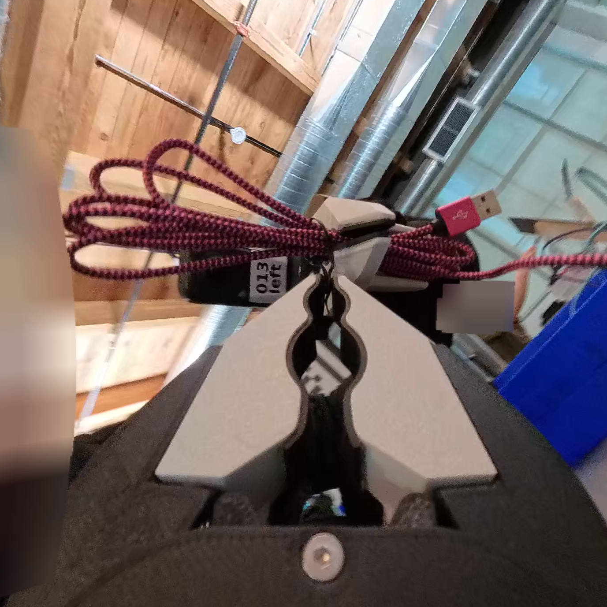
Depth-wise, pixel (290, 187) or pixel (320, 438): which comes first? pixel (320, 438)
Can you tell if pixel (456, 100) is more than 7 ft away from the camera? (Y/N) Y
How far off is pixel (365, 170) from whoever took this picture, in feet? Around 11.3 ft.
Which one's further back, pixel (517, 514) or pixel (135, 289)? Probably pixel (135, 289).
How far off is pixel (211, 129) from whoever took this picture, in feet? I'd estimate 9.8 ft.
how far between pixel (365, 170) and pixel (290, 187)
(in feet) 2.9 ft
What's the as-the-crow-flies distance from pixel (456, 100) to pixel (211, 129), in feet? Roughly 9.6 ft in a straight line.
